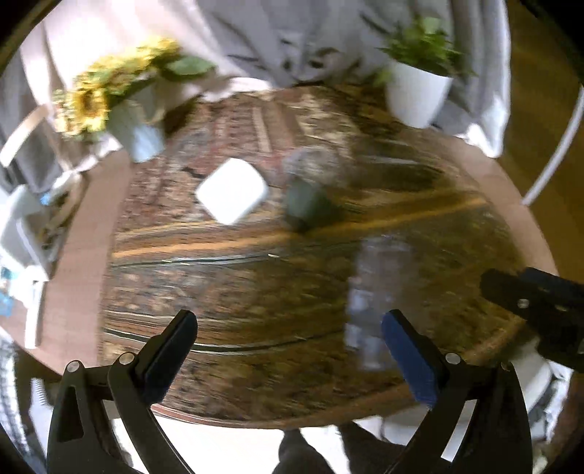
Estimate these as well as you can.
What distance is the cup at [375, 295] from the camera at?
Approximately 22.6 cm.
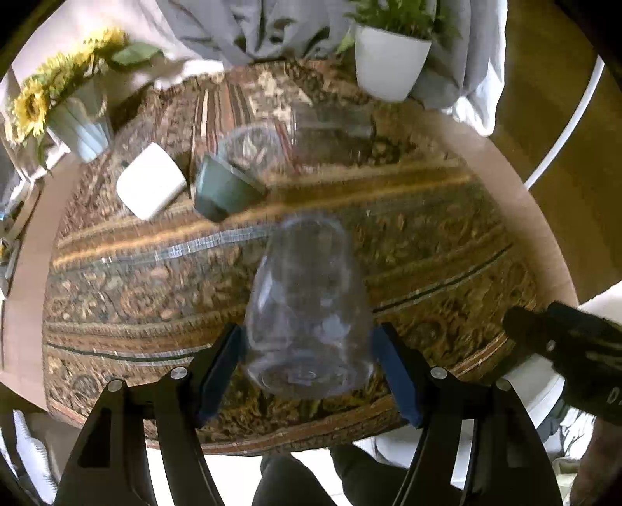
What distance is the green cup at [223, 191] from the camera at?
Approximately 19.2 cm.
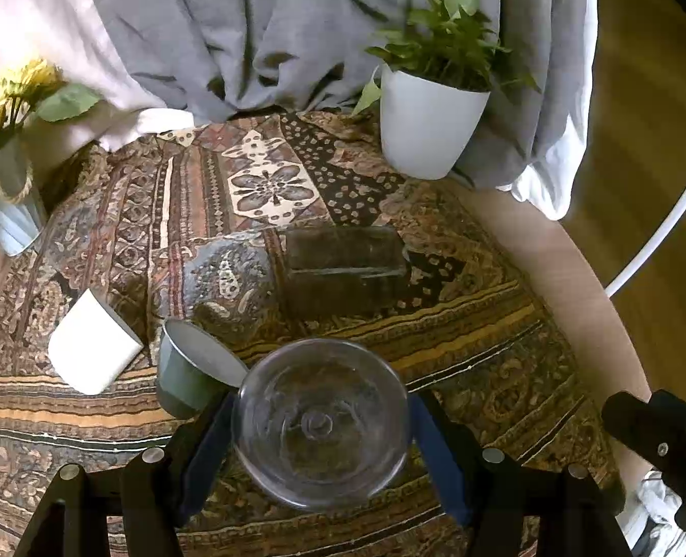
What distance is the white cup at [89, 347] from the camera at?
Approximately 16.5 cm.
